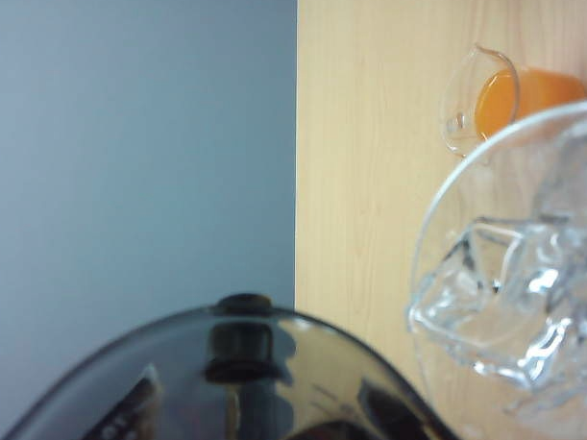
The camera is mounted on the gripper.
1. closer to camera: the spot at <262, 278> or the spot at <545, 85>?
The spot at <545, 85>.
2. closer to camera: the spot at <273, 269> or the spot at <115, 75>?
The spot at <115, 75>.
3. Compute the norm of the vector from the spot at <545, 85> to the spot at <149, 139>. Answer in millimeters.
481 mm.
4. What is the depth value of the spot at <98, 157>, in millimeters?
571 mm.
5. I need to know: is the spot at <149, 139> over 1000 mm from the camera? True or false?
False.
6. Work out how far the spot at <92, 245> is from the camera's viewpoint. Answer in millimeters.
577 mm.
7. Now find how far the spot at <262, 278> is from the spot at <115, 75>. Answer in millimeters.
340 mm.
